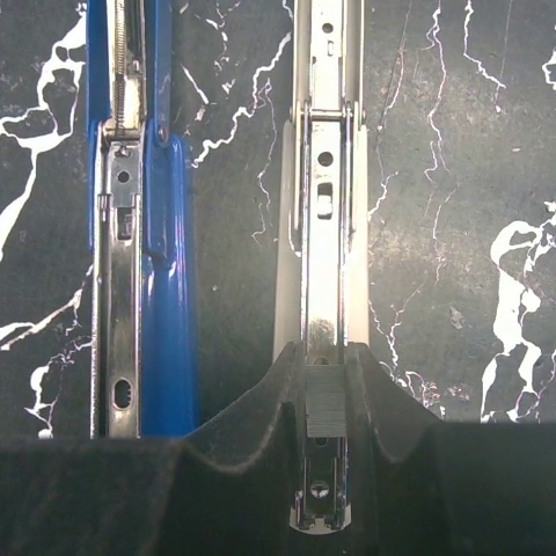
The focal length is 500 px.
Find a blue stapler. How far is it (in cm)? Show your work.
Pixel: (144, 323)
Opposite edges: (89, 219), (188, 217)
Apparent size = sqrt((188 - 89)^2 + (219 - 217)^2) = 99 px
Real size ≈ 3.4 cm
Distance from the camera = focal length * real size / apparent size = 500 * 3.4 / 99 = 17.2 cm
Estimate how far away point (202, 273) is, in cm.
19.1
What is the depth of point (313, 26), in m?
0.180
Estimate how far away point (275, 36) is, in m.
0.197
